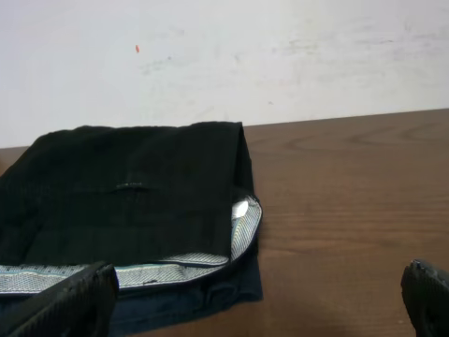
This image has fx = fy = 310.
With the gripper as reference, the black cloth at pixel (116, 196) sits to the left.
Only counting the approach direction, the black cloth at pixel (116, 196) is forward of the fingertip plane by 0.190 m.
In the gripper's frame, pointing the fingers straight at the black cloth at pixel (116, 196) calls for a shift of 0.146 m left and 0.086 m down.
